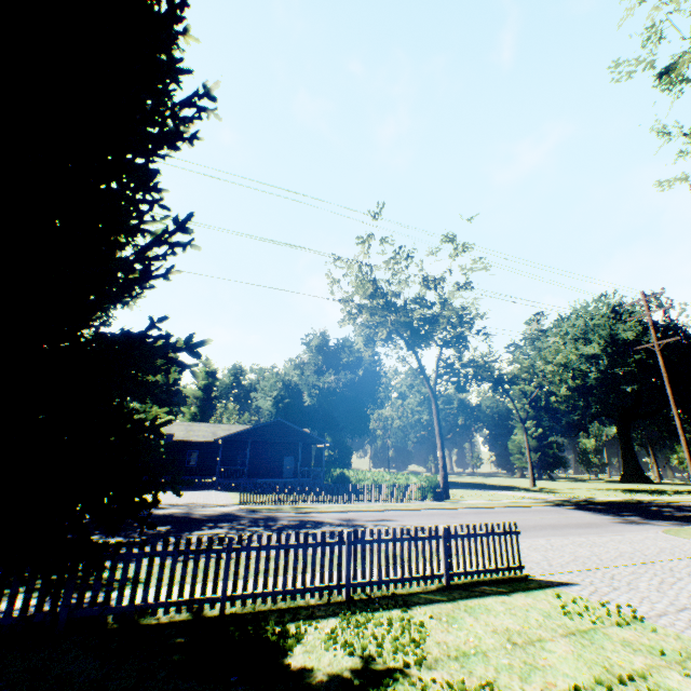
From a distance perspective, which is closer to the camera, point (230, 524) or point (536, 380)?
point (230, 524)

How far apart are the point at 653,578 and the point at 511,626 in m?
6.02

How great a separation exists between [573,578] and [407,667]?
21.9ft

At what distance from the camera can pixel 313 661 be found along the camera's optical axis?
4965mm

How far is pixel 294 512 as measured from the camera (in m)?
18.9

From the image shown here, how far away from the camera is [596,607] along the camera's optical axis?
7.12 metres

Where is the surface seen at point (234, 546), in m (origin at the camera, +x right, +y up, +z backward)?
(-2.18, -3.97, -6.81)

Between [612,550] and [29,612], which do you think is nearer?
[29,612]

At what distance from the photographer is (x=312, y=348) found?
57844mm

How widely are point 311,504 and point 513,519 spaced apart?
1169 centimetres

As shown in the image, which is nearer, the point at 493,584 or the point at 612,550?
the point at 493,584

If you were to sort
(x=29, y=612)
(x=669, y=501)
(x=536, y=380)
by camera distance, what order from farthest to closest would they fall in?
(x=536, y=380) → (x=669, y=501) → (x=29, y=612)

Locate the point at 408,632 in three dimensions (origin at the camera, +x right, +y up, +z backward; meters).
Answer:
(1.07, -4.87, -5.87)

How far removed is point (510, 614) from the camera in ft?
21.9

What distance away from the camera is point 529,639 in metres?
5.73

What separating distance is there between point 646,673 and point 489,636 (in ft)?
6.75

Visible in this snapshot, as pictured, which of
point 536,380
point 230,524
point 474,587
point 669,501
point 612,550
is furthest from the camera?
point 536,380

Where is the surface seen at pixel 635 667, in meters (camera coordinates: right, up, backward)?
(4.19, -4.65, -4.99)

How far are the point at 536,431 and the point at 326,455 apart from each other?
4639 cm

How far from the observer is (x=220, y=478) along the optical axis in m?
31.0

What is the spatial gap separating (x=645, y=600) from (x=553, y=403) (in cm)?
4653

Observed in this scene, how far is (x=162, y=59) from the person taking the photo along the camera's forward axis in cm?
798

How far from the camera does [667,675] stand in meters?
4.82
